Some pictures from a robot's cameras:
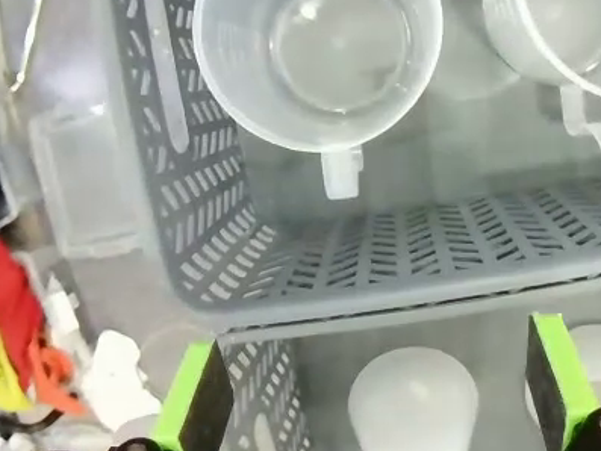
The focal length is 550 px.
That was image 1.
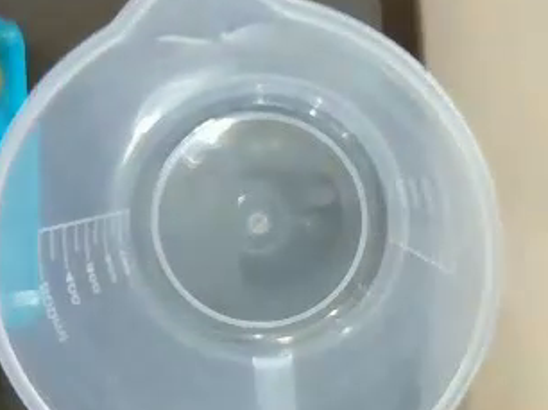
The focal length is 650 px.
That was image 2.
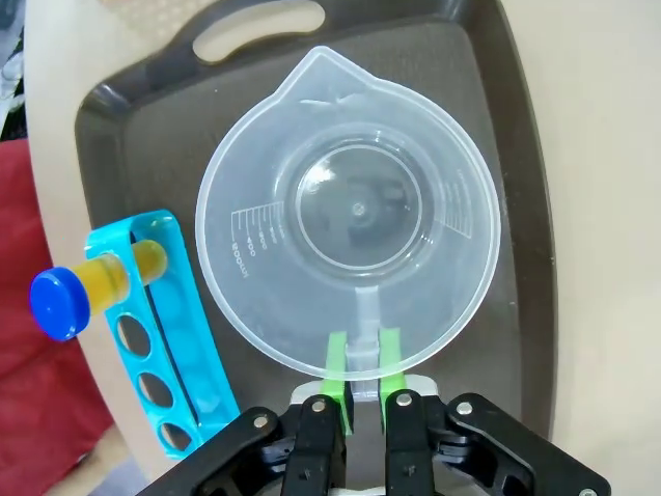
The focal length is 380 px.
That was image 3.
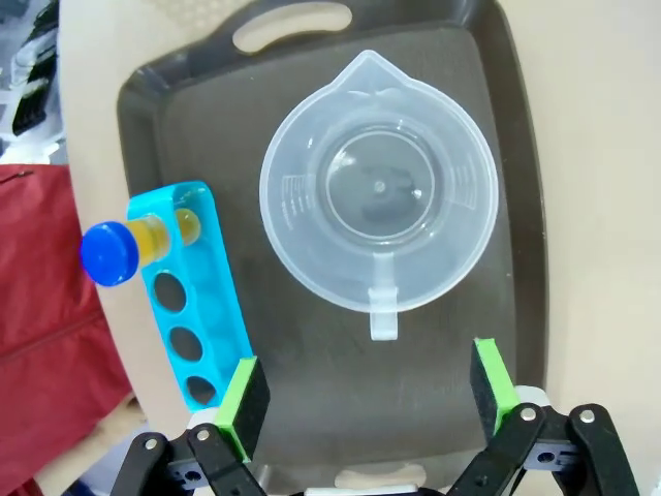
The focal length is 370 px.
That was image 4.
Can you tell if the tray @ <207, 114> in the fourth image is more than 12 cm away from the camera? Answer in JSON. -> {"answer": true}
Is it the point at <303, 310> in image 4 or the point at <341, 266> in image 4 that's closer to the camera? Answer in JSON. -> {"answer": "point at <341, 266> in image 4"}
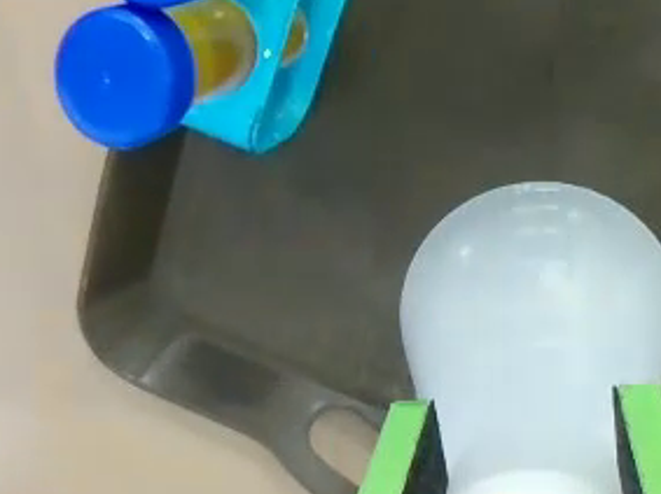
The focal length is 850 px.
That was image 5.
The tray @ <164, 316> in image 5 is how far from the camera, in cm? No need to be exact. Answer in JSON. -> {"answer_cm": 34}
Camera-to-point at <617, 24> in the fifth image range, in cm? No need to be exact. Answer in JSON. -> {"answer_cm": 27}
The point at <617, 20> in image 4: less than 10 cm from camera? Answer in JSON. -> {"answer": false}
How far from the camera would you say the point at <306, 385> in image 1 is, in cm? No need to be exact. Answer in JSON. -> {"answer_cm": 36}
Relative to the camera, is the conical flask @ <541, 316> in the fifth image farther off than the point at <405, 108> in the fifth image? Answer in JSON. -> {"answer": false}
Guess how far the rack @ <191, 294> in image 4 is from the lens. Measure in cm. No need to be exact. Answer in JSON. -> {"answer_cm": 23}
